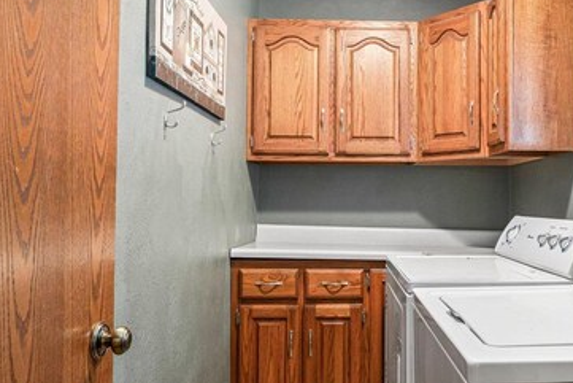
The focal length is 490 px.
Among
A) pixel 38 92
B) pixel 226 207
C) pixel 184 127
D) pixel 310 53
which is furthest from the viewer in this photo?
pixel 310 53

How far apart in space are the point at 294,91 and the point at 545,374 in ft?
7.57

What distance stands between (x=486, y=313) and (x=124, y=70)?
1067mm

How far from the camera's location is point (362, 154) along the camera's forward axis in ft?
9.15

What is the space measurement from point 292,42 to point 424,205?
126 centimetres

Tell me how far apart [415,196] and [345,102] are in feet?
2.49

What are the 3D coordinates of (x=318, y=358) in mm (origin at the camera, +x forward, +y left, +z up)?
(2440, -166, -837)

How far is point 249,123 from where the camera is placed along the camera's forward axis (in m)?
2.85

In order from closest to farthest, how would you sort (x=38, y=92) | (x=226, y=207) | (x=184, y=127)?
(x=38, y=92) < (x=184, y=127) < (x=226, y=207)

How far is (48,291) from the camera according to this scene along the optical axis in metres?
0.73

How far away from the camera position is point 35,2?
2.34ft

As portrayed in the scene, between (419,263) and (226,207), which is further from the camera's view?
(226,207)

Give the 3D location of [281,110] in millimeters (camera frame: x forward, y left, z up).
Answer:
(2844, 12, 455)

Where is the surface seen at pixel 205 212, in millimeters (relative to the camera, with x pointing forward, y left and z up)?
(2070, 314, -86)

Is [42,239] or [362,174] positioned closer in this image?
[42,239]

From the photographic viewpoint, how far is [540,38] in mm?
2043

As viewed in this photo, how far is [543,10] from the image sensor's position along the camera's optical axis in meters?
2.04

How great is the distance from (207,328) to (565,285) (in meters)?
1.41

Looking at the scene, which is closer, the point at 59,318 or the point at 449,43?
the point at 59,318

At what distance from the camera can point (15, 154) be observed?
668 mm

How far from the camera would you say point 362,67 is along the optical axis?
2797 mm

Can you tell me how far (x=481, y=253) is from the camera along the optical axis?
241 centimetres

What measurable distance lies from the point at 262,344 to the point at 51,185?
1.91 m
